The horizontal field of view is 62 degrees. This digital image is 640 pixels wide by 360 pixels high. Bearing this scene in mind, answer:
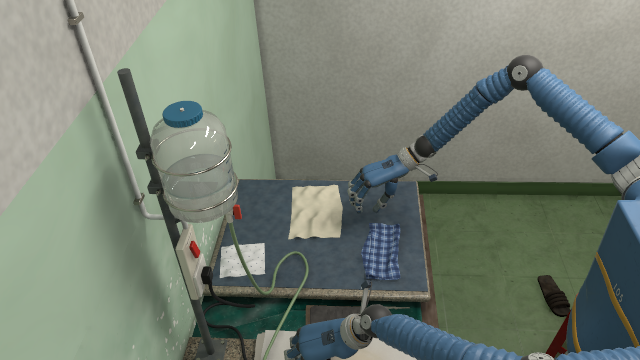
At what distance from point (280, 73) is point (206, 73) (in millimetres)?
1064

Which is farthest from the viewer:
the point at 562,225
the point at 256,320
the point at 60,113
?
the point at 562,225

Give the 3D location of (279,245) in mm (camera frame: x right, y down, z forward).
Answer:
(-151, 244, 1972)

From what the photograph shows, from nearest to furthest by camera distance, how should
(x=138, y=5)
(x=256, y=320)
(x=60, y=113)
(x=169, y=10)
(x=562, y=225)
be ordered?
1. (x=60, y=113)
2. (x=138, y=5)
3. (x=169, y=10)
4. (x=256, y=320)
5. (x=562, y=225)

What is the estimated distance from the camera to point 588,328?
1.53 metres

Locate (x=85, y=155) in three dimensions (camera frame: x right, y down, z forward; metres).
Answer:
(-0.471, -0.049, 1.066)

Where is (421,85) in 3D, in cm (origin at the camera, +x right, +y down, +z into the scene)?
(55.3, -51.5, 289.1)

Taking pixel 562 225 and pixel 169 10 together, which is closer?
pixel 169 10

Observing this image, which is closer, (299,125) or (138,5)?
(138,5)

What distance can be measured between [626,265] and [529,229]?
177.2cm

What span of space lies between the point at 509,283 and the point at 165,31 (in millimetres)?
2163

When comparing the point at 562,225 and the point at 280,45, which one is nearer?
the point at 280,45

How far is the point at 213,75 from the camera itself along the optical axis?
196.4 centimetres

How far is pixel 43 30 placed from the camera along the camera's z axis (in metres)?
0.92

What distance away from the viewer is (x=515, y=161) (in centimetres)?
317.2

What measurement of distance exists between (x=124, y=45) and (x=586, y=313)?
1.47 metres

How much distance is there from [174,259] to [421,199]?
3.589 ft

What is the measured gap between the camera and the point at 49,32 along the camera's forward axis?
941mm

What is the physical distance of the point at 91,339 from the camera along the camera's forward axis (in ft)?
3.60

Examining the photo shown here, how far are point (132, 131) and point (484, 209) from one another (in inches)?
96.59

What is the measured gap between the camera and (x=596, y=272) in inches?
60.94

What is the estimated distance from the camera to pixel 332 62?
2.84 metres

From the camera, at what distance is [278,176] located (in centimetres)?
337.5
